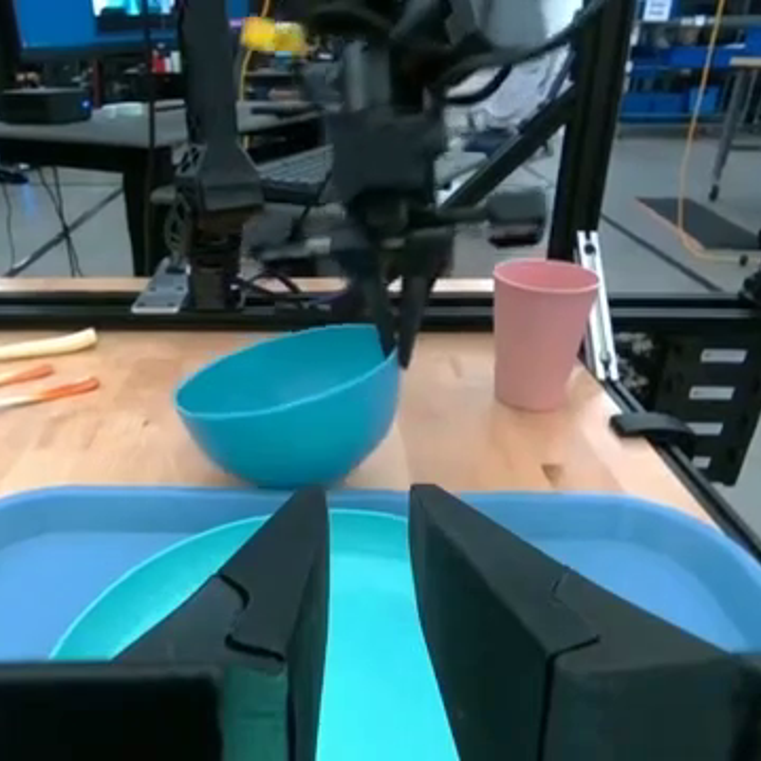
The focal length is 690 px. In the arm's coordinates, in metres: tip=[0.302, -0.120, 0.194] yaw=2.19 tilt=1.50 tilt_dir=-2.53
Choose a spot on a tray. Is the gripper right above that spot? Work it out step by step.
Tray: at (7, 578)
Spot straight below the gripper: below the picture
Error right in the picture ≈ -0.163 m
Error up in the picture ≈ 0.207 m
Picture right, in the arm's axes = (cos(yaw), sin(yaw)) = (cos(2.19), sin(2.19)) = (-0.580, 0.814)
Picture up, in the arm's axes = (-sin(yaw), cos(yaw)) = (-0.814, -0.580)
Move = error right * picture right + error up * picture up = -0.163 * (-0.580, 0.814) + 0.207 * (-0.814, -0.580) = (-0.074, -0.253) m
New position = tip + move = (0.302, -0.120) + (-0.074, -0.253) = (0.228, -0.373) m
Distance to move = sqrt((-0.074)^2 + (-0.253)^2) = 0.264 m
Lined up (within 0.02 m)? 0.264 >= 0.02, so no
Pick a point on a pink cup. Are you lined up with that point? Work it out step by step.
Pink cup: at (548, 356)
Spot straight below the gripper: below the picture
Error right in the picture ≈ 0.183 m
Error up in the picture ≈ 0.388 m
Picture right, in the arm's axes = (cos(yaw), sin(yaw)) = (cos(2.19), sin(2.19)) = (-0.580, 0.814)
Picture up, in the arm's axes = (-sin(yaw), cos(yaw)) = (-0.814, -0.580)
Move = error right * picture right + error up * picture up = 0.183 * (-0.580, 0.814) + 0.388 * (-0.814, -0.580) = (-0.422, -0.076) m
New position = tip + move = (0.302, -0.120) + (-0.422, -0.076) = (-0.120, -0.196) m
Distance to move = sqrt((-0.422)^2 + (-0.076)^2) = 0.429 m
Lined up (within 0.02 m)? 0.429 >= 0.02, so no
